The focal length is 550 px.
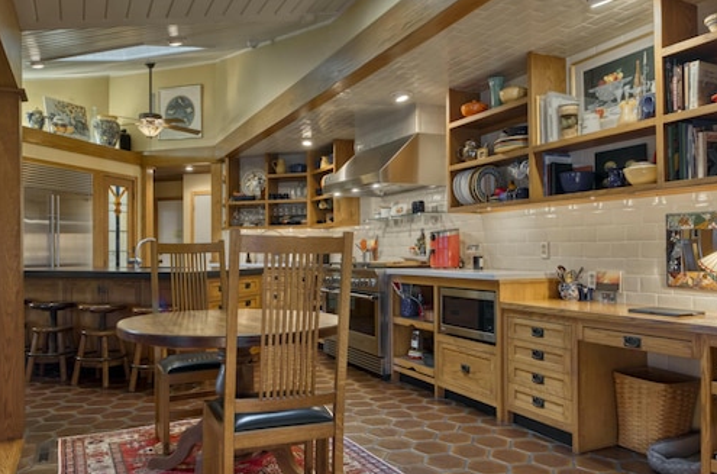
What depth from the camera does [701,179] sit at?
2.73 meters

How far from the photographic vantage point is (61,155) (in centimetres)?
714

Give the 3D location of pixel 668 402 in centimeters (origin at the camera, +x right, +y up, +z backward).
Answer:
(163, -87, -291)

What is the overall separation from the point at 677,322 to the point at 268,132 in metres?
4.58

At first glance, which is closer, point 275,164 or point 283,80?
point 283,80

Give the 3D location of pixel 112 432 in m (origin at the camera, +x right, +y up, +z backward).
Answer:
(-1.50, -1.19, -3.34)

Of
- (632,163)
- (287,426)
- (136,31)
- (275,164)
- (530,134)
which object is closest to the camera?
(287,426)

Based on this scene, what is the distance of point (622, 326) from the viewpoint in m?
2.80

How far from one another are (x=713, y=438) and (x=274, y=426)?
1.93 metres

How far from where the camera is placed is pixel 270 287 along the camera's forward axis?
2.01 m

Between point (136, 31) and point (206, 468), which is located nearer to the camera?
point (206, 468)

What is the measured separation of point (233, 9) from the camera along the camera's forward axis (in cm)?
370

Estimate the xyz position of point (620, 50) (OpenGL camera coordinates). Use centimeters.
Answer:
(164, 117, -351)

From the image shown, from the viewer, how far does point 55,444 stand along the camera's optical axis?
3.15 metres

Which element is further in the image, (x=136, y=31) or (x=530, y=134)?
(x=136, y=31)

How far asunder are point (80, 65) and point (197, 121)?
162cm

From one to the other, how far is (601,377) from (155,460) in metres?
2.46

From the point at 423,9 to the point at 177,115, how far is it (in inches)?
221

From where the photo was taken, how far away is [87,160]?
749 centimetres

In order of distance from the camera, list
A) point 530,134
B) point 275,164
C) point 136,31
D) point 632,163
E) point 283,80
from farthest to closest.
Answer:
1. point 275,164
2. point 283,80
3. point 136,31
4. point 530,134
5. point 632,163

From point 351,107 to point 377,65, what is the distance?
1269mm

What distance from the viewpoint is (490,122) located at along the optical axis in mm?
4347

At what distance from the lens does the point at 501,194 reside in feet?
13.3
